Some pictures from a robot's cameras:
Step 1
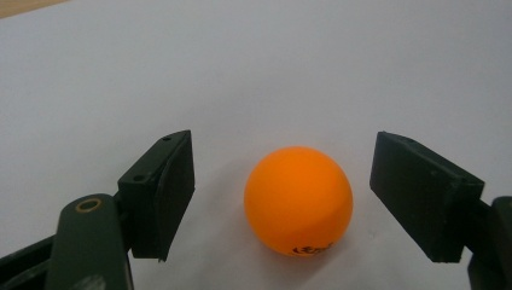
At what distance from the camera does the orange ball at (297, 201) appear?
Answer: Approximately 3.3 in.
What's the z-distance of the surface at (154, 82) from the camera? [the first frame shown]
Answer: Roughly 6.1 in from the viewpoint.
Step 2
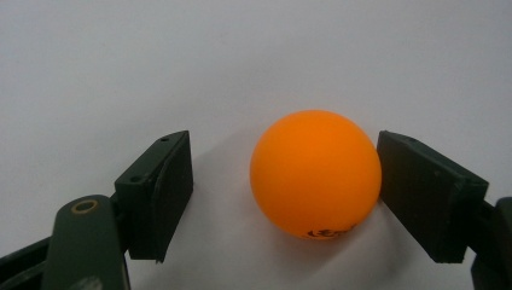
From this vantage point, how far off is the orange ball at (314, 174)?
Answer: The camera is 2.7 in from the orange ball at (314, 174).
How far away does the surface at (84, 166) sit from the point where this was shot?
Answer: Roughly 4.3 in from the viewpoint.
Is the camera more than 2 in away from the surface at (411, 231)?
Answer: yep
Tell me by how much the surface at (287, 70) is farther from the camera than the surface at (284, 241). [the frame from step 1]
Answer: Just about 3.2 in.
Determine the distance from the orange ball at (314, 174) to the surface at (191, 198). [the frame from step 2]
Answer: That's roughly 2.1 in.
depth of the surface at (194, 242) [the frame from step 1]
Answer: I'd say 4.2 in.
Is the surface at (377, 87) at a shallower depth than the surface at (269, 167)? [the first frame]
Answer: nope
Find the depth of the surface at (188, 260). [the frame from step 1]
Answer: Roughly 4.1 in from the viewpoint.
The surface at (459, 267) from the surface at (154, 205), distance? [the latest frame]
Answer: Roughly 3.8 in in a straight line.
